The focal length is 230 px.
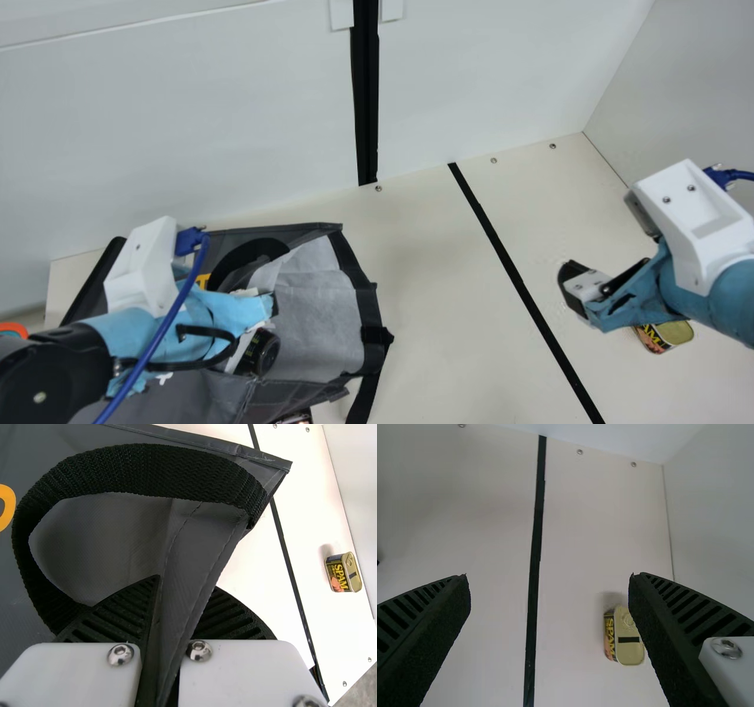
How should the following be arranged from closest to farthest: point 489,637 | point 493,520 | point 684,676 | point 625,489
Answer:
point 684,676 → point 489,637 → point 493,520 → point 625,489

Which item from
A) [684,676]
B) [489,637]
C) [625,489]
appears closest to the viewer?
[684,676]

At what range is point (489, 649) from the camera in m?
0.38

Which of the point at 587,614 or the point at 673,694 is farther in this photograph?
the point at 587,614

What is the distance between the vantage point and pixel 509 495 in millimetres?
457

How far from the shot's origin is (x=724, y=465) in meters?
0.42

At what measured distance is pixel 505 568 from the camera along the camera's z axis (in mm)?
418

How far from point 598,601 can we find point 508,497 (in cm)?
26.9

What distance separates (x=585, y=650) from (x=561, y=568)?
157 mm

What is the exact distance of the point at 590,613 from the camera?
0.44 metres

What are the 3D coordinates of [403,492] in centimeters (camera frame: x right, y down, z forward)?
(-28.6, -12.8, 40.4)

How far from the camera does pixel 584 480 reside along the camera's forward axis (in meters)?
0.52

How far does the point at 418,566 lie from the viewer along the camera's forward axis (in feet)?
1.25

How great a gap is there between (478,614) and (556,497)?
27.5cm

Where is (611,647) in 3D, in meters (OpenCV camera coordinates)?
(0.080, 0.145, 0.406)

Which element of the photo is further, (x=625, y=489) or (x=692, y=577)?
(x=625, y=489)

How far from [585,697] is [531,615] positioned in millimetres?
169

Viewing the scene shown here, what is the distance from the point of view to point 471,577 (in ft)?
1.31

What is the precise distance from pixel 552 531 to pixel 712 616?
0.40 meters

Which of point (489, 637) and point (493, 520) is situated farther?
point (493, 520)

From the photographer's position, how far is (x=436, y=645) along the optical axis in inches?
3.25

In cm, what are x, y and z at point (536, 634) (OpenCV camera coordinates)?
(-5.1, 12.2, 40.5)

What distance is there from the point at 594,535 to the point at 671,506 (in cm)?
21.6
